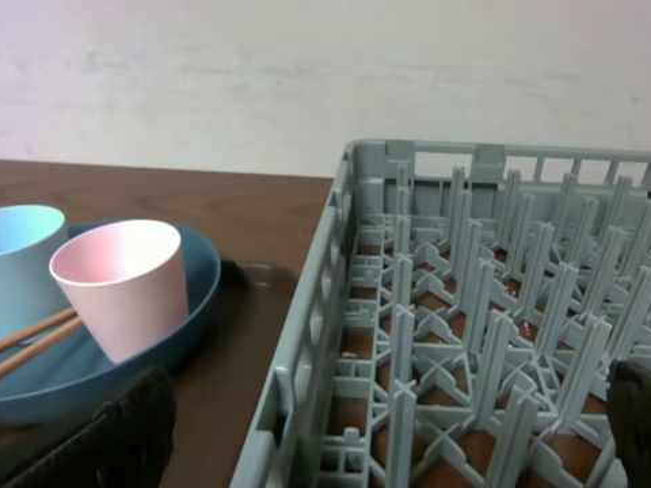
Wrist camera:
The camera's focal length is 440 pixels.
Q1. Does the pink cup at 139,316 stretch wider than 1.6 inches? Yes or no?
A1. Yes

